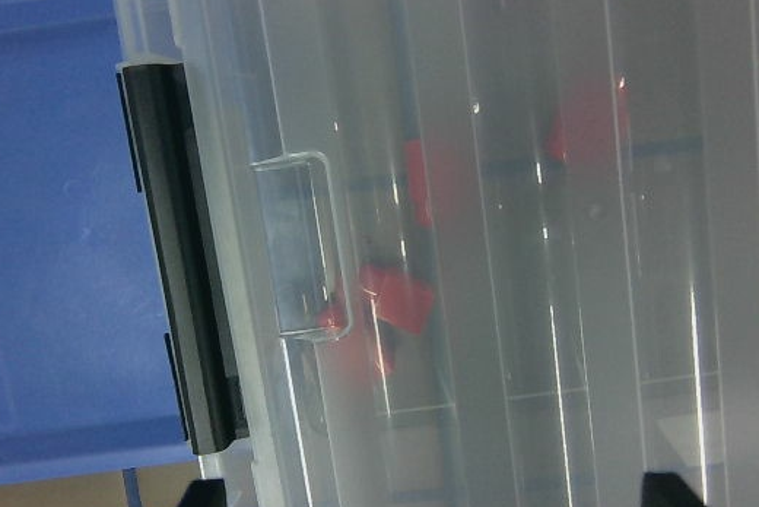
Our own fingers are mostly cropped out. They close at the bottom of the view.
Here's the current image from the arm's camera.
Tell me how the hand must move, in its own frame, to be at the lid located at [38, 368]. 255 mm to the left / 65 mm down / 312 mm forward.
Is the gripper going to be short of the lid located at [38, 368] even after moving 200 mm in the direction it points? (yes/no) Yes.
